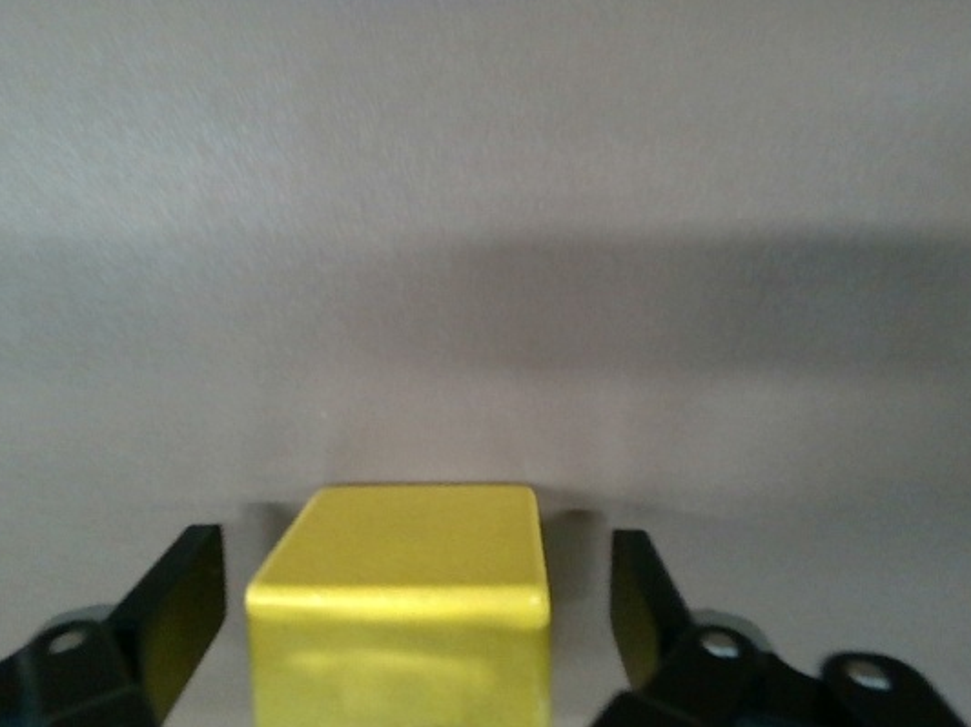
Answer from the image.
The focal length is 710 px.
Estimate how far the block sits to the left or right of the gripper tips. About 0.1 centimetres to the left.
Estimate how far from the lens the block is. Close to 11.2 centimetres.
